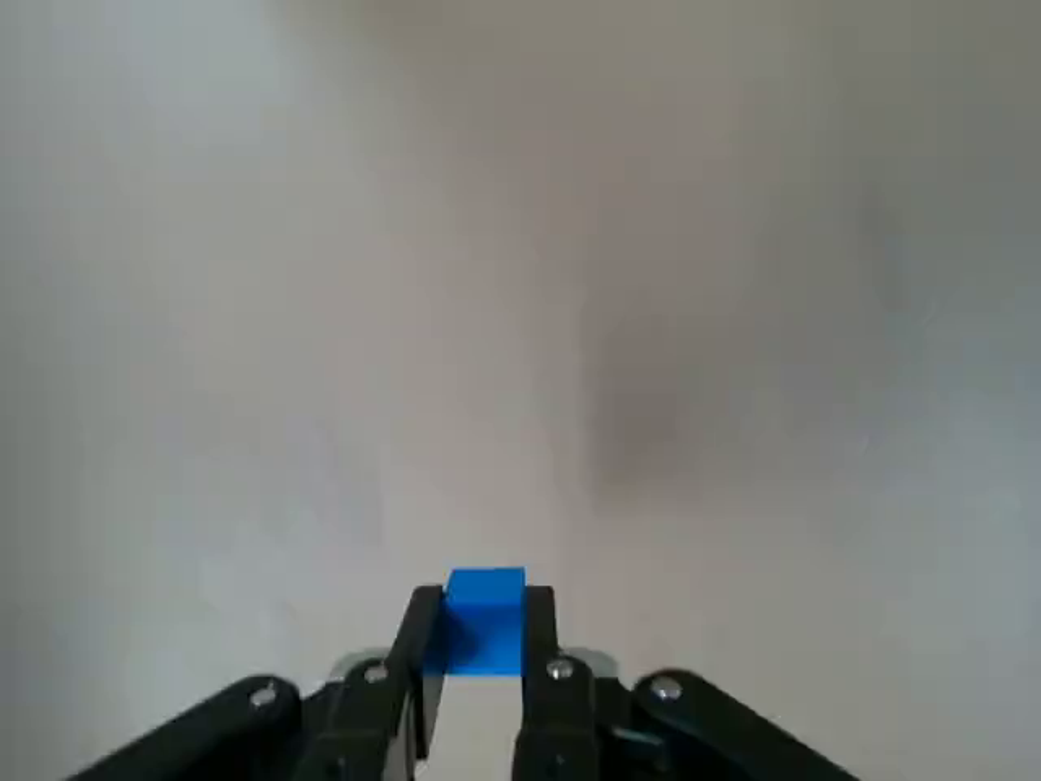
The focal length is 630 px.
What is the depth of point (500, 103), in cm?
24.8
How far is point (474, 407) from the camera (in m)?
0.250
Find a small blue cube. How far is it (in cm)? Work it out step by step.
Position in the image: (483, 596)
Opposite edges: (484, 568), (484, 676)
Size in pixels = 676 - 568 = 108 px
Actual size ≈ 2.4 cm
Depth = focal length × actual size / size in pixels = 630 × 2.4 / 108 = 14.0 cm
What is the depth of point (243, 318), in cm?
25.4
